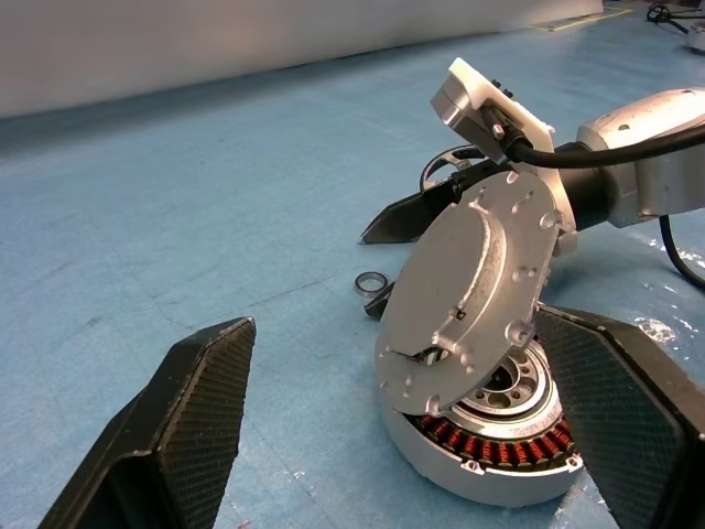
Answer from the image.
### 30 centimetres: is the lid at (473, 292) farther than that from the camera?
No.

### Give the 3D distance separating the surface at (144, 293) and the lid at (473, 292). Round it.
Approximately 19 centimetres.

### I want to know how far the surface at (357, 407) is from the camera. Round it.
Approximately 19 centimetres.

